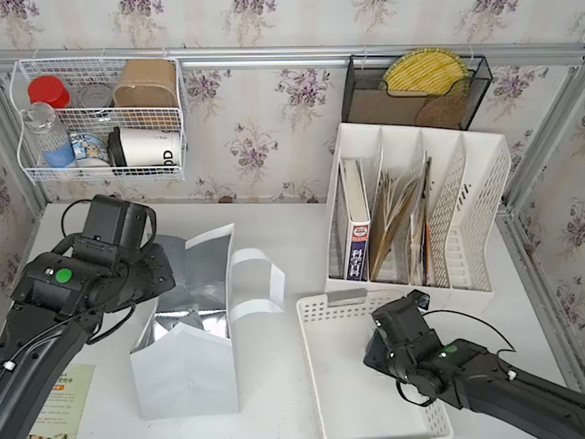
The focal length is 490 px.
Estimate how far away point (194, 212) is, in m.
1.251
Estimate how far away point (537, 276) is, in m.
1.142
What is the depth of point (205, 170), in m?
1.205
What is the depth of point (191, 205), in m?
1.251
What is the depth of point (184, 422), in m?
0.889
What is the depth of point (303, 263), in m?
1.123
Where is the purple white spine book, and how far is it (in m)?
(354, 188), 0.908 m
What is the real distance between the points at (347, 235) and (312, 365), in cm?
23.8
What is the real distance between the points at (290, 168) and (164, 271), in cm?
62.2
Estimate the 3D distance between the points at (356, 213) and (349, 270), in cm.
13.3
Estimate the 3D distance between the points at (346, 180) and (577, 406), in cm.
53.5
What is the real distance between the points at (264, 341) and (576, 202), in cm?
72.9
